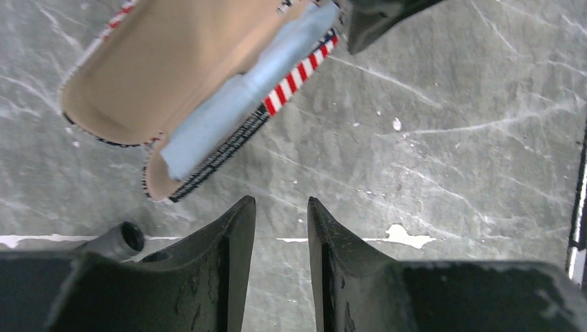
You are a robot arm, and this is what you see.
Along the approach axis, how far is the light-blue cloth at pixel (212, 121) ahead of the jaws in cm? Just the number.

5.2

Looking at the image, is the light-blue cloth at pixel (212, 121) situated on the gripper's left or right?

left

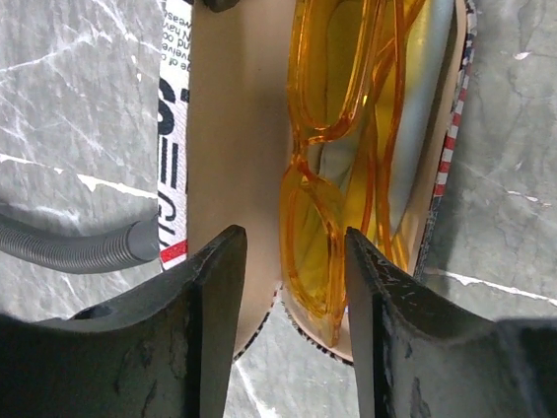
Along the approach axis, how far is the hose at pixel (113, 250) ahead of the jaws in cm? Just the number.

4.5

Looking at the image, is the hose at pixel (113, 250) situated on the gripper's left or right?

left

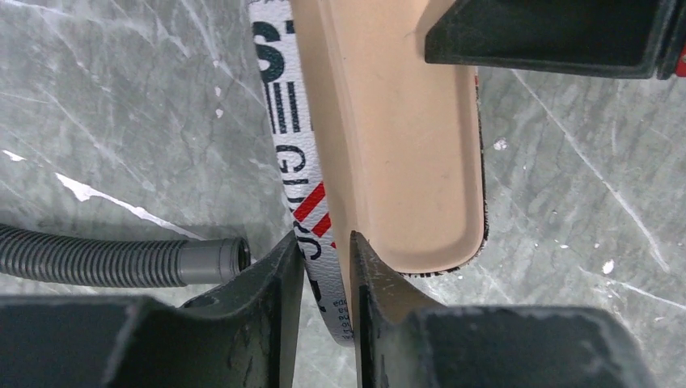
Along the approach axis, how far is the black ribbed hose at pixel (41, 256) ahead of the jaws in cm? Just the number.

0.6

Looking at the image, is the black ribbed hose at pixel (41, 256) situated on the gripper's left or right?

left

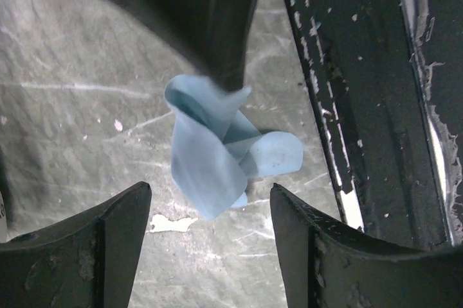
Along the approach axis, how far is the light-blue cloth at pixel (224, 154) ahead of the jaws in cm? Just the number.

2.0

